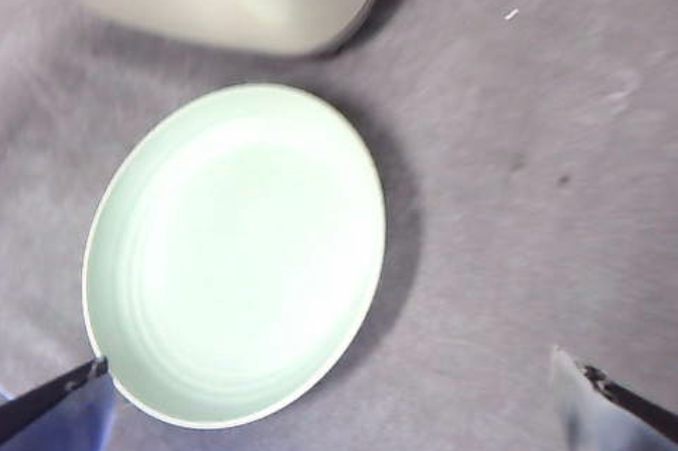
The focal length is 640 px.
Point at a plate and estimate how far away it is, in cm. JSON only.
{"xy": [235, 256], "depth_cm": 37.9}
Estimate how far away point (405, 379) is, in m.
0.317
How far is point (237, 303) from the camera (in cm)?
37.0
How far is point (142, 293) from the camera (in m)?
0.401
